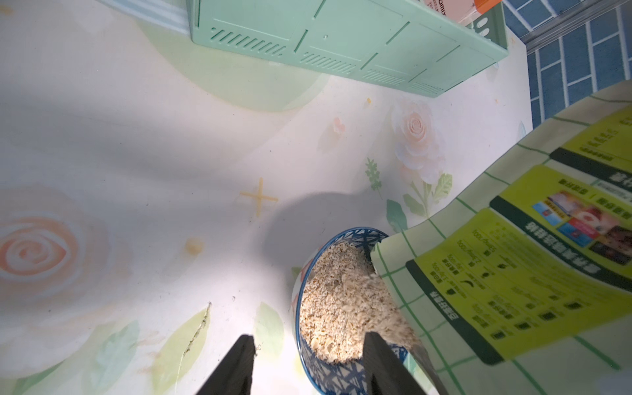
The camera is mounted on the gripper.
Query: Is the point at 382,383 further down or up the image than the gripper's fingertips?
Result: down
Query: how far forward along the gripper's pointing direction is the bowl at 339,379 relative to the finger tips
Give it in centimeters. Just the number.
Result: 4.4
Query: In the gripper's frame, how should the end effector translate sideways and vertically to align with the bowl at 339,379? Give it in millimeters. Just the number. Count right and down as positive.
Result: +25, +114
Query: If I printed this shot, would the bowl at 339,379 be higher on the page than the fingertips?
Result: no
